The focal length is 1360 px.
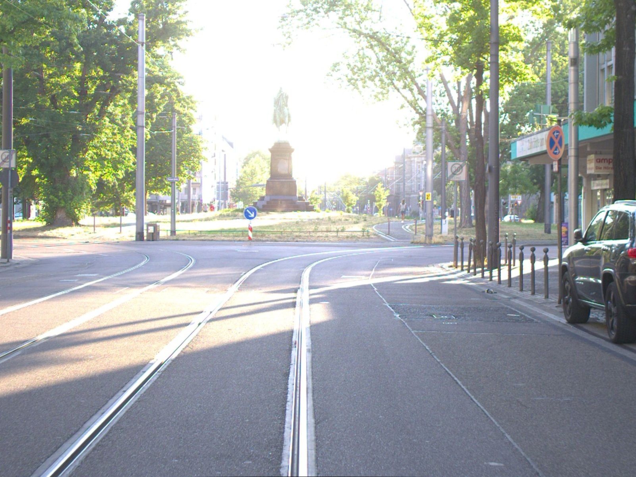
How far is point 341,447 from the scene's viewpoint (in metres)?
9.08

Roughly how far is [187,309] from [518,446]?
1274cm

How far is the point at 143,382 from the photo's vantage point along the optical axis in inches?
489

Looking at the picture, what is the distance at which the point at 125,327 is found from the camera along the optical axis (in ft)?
58.9

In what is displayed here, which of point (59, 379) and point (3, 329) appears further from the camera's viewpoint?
point (3, 329)

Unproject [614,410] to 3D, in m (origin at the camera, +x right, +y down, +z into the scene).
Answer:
(2.42, 1.39, 11.14)

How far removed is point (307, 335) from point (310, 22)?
60.2 metres

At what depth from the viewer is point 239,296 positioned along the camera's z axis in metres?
25.2

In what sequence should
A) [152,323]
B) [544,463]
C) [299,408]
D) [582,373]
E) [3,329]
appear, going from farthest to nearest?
[152,323], [3,329], [582,373], [299,408], [544,463]

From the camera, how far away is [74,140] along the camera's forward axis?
3084 inches

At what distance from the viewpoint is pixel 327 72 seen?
76.8 m

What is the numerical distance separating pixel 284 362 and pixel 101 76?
67.0m

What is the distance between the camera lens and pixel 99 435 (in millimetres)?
9393

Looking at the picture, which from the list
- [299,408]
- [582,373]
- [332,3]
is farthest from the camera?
[332,3]

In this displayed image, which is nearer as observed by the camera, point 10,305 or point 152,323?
point 152,323

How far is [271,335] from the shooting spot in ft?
56.4

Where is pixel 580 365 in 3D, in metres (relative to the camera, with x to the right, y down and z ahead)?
(2.78, 1.34, 14.45)

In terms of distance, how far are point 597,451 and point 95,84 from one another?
72516 mm

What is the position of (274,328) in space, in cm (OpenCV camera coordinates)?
(-59, 121, 1834)

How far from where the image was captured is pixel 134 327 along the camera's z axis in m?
18.0

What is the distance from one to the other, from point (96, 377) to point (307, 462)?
4.42 metres

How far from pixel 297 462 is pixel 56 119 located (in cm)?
6918

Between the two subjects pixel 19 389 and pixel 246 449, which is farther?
pixel 19 389
